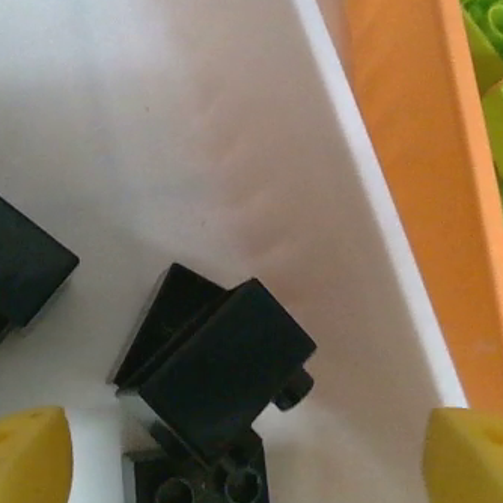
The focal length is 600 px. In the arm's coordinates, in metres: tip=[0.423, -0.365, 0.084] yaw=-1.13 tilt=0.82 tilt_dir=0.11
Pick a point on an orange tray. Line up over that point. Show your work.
Orange tray: pixel (420, 125)
Spot straight below the gripper: (219, 432)
Offset right in the picture ≈ 0.054 m
Offset up in the picture ≈ 0.072 m
Picture right, in the arm's axes = (cos(yaw), sin(yaw)) = (cos(-1.13), sin(-1.13)) = (0.427, -0.904)
Picture up, in the arm's axes = (-sin(yaw), cos(yaw)) = (0.904, 0.427)
Move = offset right × picture right + offset up × picture up = 0.054 × (0.427, -0.904) + 0.072 × (0.904, 0.427) = (0.088, -0.018) m
Goal = tip + move = (0.423, -0.365) + (0.088, -0.018) = (0.511, -0.383) m
Length of the move = √(0.088² + (-0.018)²) = 0.090 m
Lined up before the move (within 0.02 m)? 0.090 ≥ 0.02, so no
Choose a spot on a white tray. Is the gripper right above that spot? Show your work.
White tray: pixel (134, 18)
Spot straight below the gripper: (219, 432)
Offset right in the picture ≈ -0.013 m
Offset up in the picture ≈ 0.118 m
Picture right, in the arm's axes = (cos(yaw), sin(yaw)) = (cos(-1.13), sin(-1.13)) = (0.427, -0.904)
Picture up, in the arm's axes = (-sin(yaw), cos(yaw)) = (0.904, 0.427)
Move = offset right × picture right + offset up × picture up = -0.013 × (0.427, -0.904) + 0.118 × (0.904, 0.427) = (0.101, 0.062) m
Goal = tip + move = (0.423, -0.365) + (0.101, 0.062) = (0.524, -0.303) m
Length of the move = √(0.101² + 0.062²) = 0.119 m
Lined up (within 0.02 m)? 0.119 ≥ 0.02, so no
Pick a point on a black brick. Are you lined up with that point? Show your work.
Black brick: pixel (216, 363)
Spot straight below the gripper: (219, 432)
Offset right in the picture ≈ -0.001 m
Offset up in the picture ≈ 0.012 m
Picture right, in the arm's axes = (cos(yaw), sin(yaw)) = (cos(-1.13), sin(-1.13)) = (0.427, -0.904)
Picture up, in the arm's axes = (-sin(yaw), cos(yaw)) = (0.904, 0.427)
Move = offset right × picture right + offset up × picture up = -0.001 × (0.427, -0.904) + 0.012 × (0.904, 0.427) = (0.010, 0.006) m
Goal = tip + move = (0.423, -0.365) + (0.010, 0.006) = (0.433, -0.359) m
Length of the move = √(0.010² + 0.006²) = 0.012 m
Lined up (within 0.02 m)? 0.012 < 0.02, so yes
